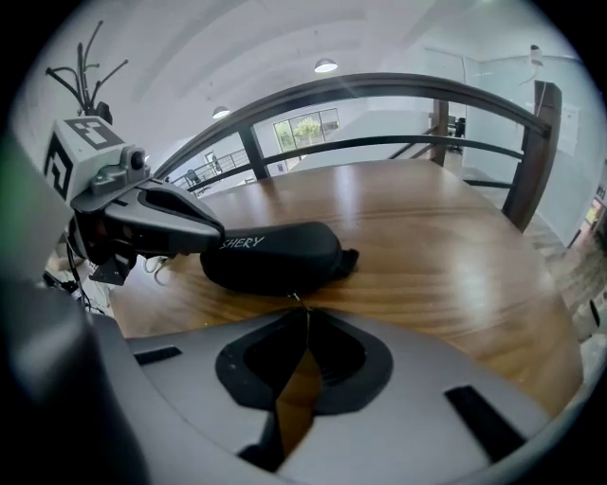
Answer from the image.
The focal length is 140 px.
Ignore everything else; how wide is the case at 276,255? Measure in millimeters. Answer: 60 millimeters
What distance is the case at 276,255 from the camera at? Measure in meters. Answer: 0.108 meters
